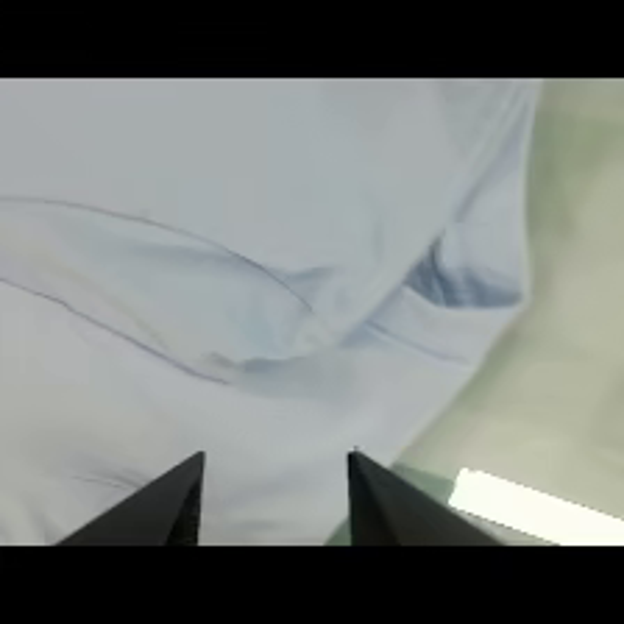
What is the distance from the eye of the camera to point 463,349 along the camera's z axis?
257 millimetres

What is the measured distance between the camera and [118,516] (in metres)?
0.14

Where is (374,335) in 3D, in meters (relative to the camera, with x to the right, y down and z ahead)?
(0.043, -0.005, 0.265)

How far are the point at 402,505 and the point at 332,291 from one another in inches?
4.87

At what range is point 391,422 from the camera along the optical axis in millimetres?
285

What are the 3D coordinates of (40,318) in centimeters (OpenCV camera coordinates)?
(-11.8, -1.4, 32.6)

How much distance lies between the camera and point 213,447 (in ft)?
1.07

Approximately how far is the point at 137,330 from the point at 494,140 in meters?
0.18

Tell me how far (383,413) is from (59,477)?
0.20m

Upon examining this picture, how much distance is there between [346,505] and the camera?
1.041 feet

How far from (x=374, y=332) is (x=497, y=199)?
0.07 m

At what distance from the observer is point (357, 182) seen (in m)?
0.23

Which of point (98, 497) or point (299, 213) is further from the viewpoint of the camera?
point (98, 497)

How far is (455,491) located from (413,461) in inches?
0.96

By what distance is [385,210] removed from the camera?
0.778 feet

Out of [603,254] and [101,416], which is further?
[101,416]

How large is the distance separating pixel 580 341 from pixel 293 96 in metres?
0.14

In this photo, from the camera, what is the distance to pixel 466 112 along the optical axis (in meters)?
0.21

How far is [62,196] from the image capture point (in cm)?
28.6

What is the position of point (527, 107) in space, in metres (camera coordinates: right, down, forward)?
(0.083, -0.078, 0.207)

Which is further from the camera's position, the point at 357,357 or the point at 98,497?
the point at 98,497
